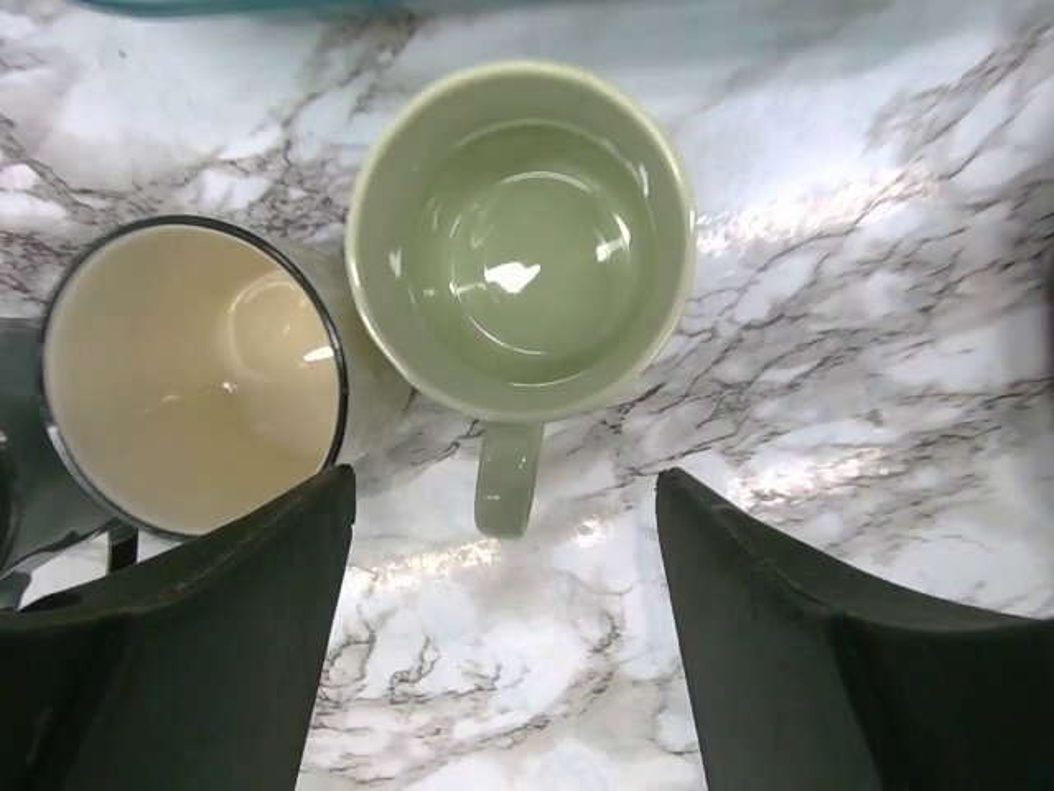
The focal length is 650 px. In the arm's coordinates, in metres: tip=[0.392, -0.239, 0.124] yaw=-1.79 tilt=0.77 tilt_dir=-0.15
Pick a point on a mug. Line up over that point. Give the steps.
Mug: at (521, 246)
Going straight down, the gripper lands at: (514, 461)
Error right in the picture ~ -0.003 m
Error up in the picture ~ 0.066 m
Picture right, in the arm's axes = (cos(yaw), sin(yaw)) = (cos(-1.79), sin(-1.79)) = (-0.217, -0.976)
Picture up, in the arm's axes = (-sin(yaw), cos(yaw)) = (0.976, -0.217)
Move = error right * picture right + error up * picture up = -0.003 * (-0.217, -0.976) + 0.066 * (0.976, -0.217) = (0.065, -0.011) m
New position = tip + move = (0.392, -0.239) + (0.065, -0.011) = (0.457, -0.250) m
Length of the move = sqrt(0.065**2 + (-0.011)**2) = 0.066 m
Lined up before the move (within 0.02 m)? 0.066 >= 0.02, so no
